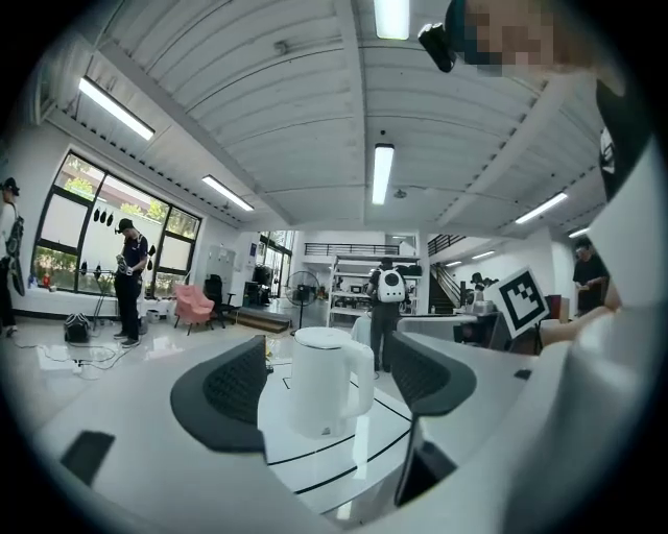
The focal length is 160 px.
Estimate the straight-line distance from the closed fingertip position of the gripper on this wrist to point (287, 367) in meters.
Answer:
0.619

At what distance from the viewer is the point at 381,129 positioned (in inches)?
55.70

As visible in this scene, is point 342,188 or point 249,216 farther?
point 249,216

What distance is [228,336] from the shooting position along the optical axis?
8.044ft

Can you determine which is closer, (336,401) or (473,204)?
(336,401)

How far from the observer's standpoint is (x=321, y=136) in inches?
62.20

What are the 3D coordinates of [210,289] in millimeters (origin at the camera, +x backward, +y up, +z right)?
(-3009, -611, -2756)

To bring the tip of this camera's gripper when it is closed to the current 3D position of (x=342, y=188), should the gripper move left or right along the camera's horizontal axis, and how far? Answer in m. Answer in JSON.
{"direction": "right", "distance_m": 0.177}

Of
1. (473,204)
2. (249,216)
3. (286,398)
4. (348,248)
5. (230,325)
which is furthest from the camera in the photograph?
(348,248)

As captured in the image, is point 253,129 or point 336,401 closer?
point 336,401

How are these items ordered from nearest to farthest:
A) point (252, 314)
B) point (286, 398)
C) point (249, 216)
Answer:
point (286, 398) < point (252, 314) < point (249, 216)

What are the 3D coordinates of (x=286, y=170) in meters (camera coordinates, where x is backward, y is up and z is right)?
(-2.235, 1.461, -0.727)

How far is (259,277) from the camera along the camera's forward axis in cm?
504.2

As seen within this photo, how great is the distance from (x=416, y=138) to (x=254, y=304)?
18.246 feet

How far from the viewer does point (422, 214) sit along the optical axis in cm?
322.3

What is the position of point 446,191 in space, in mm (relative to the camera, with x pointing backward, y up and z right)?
(-2278, 1255, 2001)

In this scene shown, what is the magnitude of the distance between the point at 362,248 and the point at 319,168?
312.5 centimetres

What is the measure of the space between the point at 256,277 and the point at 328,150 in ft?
15.052

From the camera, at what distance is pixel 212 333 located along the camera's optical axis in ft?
7.834

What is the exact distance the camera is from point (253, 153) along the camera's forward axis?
72.54 inches

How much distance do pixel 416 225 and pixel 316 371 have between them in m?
4.101

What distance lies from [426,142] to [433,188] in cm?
103.8

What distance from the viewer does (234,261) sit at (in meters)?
3.931

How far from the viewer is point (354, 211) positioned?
3.440m

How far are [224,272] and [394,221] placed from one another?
450.6 centimetres

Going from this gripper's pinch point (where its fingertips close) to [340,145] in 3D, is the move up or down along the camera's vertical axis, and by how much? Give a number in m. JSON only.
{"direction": "up", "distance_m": 1.530}

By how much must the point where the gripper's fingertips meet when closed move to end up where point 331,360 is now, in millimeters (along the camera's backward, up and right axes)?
(-167, -138, -10)
